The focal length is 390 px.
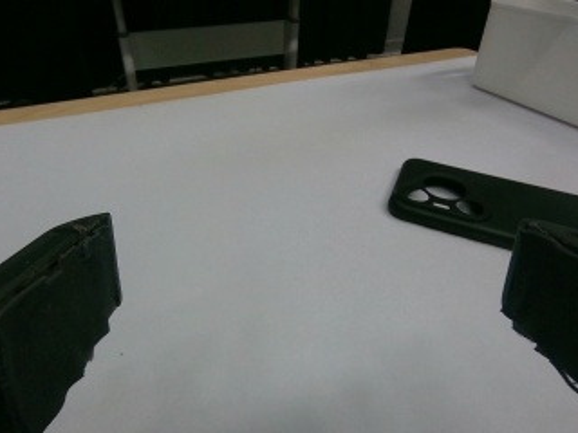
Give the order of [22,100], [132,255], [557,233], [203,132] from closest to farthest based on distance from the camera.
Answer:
[557,233] → [132,255] → [203,132] → [22,100]

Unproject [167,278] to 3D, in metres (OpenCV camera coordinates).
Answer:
(-0.067, 0.034, 0.211)

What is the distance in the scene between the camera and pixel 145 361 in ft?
0.565

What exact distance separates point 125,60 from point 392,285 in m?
1.633

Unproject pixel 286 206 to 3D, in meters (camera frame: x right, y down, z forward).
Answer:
(-0.002, -0.007, 0.271)

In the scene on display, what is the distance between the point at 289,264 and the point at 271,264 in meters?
0.010

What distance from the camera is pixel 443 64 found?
56.3 cm

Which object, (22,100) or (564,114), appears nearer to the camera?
(564,114)

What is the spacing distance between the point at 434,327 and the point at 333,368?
0.058 meters

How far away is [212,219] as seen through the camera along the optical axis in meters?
0.255

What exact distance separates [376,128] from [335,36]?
7.597 feet

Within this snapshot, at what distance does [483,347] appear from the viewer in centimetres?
18.9

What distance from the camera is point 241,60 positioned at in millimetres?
1800

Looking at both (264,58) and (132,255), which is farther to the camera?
(264,58)

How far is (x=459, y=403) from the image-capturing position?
166 mm

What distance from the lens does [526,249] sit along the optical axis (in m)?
0.086

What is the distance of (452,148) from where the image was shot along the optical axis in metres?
0.354
